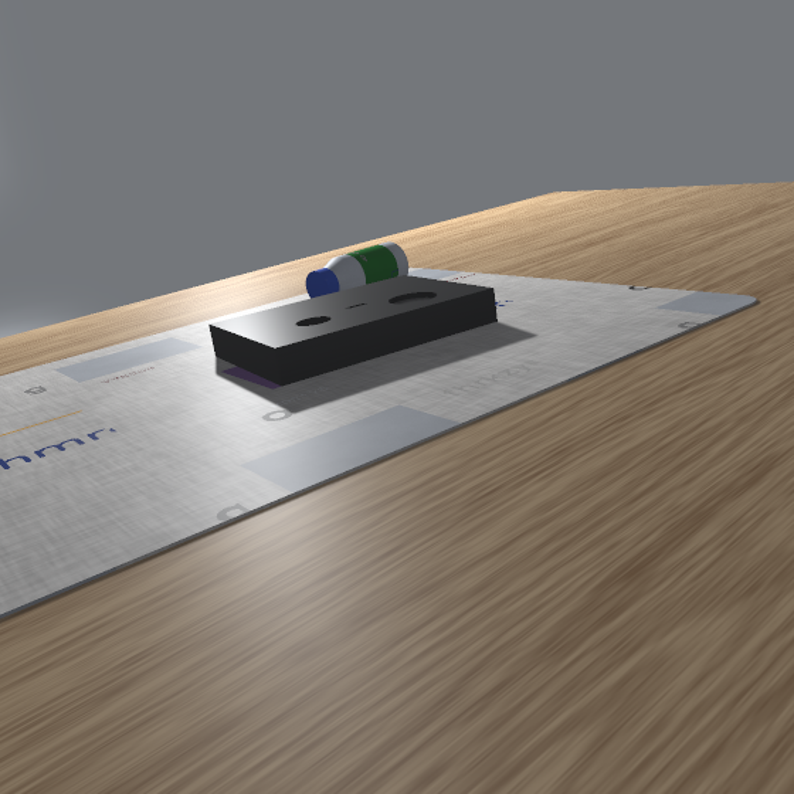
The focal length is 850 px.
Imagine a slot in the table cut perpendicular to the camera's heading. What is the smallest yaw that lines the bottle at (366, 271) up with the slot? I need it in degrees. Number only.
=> 48
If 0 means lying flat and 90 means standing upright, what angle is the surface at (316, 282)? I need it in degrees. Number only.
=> 89
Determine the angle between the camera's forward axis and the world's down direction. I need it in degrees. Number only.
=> 72
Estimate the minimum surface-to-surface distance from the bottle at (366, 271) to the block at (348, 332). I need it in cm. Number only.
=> 4.5
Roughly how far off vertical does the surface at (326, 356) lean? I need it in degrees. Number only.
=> 0
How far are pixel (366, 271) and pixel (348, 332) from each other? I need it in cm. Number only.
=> 21.0
